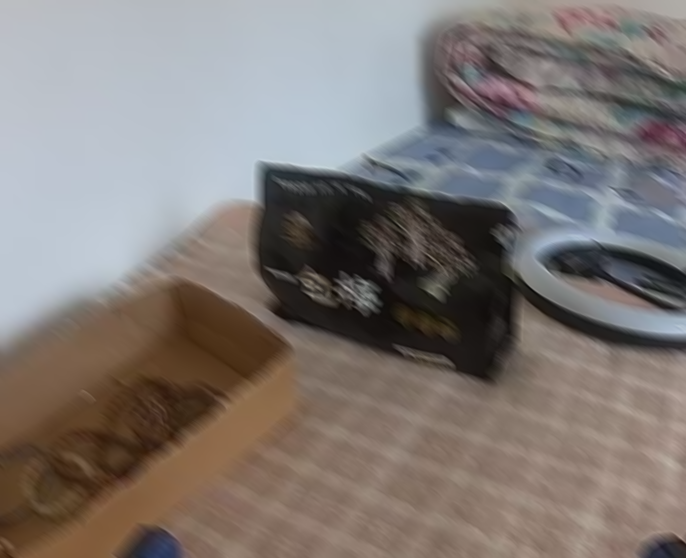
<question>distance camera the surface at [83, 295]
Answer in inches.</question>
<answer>22.8 inches</answer>
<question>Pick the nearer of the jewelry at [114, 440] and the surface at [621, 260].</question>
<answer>the jewelry at [114, 440]</answer>
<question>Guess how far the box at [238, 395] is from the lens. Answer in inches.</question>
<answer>13.6 inches</answer>
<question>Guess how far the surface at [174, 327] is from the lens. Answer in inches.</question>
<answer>19.5 inches</answer>
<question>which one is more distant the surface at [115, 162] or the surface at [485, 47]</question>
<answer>the surface at [485, 47]</answer>
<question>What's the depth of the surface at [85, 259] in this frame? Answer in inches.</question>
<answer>22.6 inches</answer>
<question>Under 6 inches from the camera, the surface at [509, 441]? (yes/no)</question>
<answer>no</answer>
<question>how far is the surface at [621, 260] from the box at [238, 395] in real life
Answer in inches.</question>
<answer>20.5 inches</answer>
